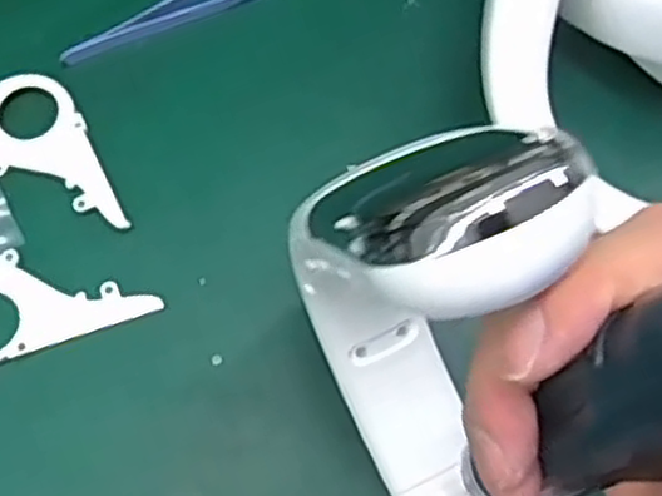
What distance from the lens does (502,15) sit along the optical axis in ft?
1.181

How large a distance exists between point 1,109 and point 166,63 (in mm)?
79

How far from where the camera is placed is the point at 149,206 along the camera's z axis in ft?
1.329

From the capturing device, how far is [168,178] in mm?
411

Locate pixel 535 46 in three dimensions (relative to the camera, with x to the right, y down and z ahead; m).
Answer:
(0.083, -0.082, 0.366)

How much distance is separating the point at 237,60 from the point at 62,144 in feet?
0.303

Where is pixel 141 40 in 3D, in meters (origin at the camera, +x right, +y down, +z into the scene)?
(-0.092, -0.101, 0.439)

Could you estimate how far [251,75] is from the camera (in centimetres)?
43.8

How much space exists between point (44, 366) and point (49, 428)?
2.6 cm

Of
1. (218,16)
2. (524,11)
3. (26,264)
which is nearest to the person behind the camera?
(524,11)

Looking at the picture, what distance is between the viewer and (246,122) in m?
0.428

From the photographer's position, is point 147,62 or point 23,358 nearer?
point 23,358

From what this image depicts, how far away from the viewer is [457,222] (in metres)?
0.177

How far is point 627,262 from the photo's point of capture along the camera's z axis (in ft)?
0.601

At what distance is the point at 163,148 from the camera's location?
1.372 feet

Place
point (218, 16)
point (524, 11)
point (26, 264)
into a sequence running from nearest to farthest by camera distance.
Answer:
point (524, 11) → point (26, 264) → point (218, 16)

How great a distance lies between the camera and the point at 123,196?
0.407m

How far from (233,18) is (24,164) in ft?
0.407

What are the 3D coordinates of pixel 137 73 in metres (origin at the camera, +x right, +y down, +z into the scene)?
(-0.093, -0.084, 0.432)

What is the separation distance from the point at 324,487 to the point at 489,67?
0.605 ft

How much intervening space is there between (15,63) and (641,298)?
345 millimetres

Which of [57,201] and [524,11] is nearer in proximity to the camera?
[524,11]

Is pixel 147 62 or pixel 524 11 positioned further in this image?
pixel 147 62
